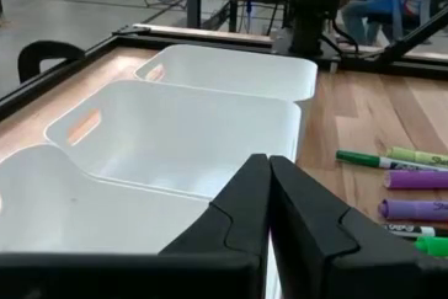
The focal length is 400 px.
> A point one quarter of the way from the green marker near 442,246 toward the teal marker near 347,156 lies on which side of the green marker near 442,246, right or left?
left
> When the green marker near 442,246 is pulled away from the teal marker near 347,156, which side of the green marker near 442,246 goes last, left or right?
left
